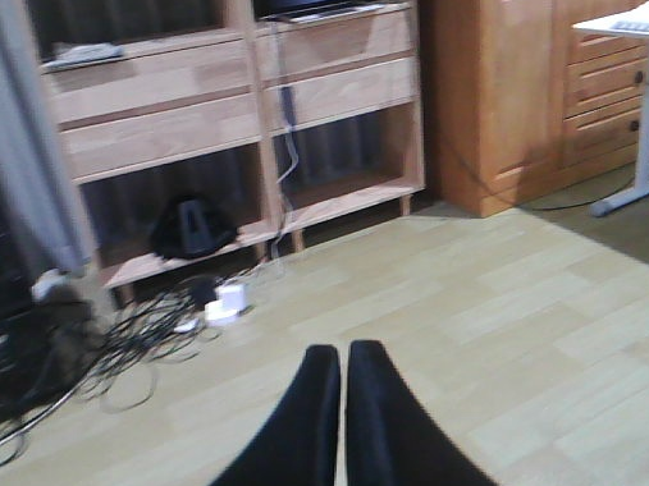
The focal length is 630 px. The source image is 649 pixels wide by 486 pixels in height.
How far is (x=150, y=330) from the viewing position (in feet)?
6.14

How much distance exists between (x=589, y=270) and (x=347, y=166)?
1064 mm

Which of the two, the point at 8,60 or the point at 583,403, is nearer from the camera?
the point at 583,403

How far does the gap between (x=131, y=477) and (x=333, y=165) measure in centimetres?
149.3

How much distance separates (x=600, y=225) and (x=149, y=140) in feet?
4.87

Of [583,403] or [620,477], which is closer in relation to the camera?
[620,477]

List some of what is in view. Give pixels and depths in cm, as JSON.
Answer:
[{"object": "laptop", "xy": [309, 3], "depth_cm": 204.3}]

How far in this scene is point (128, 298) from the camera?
2.03 metres

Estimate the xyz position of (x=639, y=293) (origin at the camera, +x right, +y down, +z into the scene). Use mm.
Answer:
(872, 140, 1752)

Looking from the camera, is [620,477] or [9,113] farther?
[9,113]

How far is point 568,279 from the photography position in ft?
6.09

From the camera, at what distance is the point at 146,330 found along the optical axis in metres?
1.88

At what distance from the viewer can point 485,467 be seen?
50.61 inches

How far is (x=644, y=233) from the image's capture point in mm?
2052

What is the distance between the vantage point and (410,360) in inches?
63.68

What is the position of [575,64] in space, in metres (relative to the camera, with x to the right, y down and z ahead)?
(0.894, -0.637, 2.240)

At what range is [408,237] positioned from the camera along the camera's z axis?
2223 mm

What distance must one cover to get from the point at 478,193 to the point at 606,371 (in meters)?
0.92
